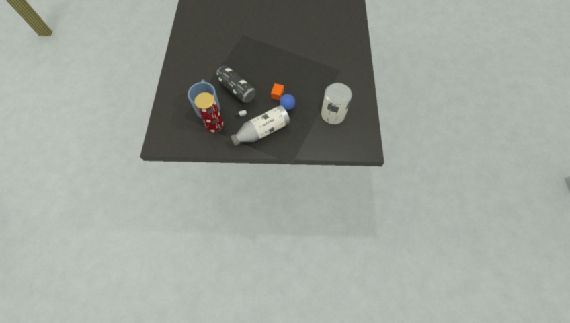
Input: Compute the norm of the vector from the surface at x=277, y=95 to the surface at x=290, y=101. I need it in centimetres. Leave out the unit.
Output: 6
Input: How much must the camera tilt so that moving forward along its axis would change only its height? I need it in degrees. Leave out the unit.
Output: 25
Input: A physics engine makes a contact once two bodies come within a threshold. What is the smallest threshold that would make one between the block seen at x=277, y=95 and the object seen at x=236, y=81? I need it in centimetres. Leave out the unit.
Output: 5
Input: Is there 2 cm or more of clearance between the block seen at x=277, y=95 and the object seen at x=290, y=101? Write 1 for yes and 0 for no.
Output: 0
